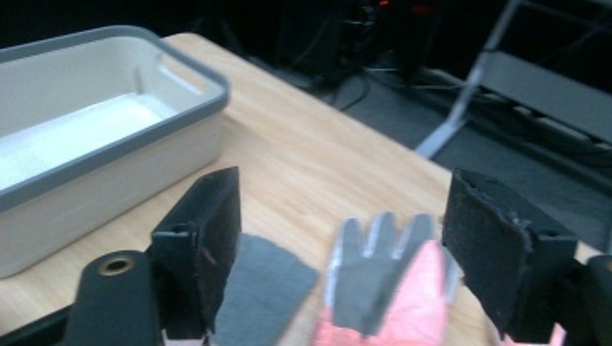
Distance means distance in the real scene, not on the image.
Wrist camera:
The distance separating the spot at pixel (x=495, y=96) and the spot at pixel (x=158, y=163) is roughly 198.4 cm.
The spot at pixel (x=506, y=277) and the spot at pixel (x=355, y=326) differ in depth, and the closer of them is the spot at pixel (x=506, y=277).
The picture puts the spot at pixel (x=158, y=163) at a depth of 33.8 cm.
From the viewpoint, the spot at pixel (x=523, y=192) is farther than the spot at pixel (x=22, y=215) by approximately 116.5 cm.
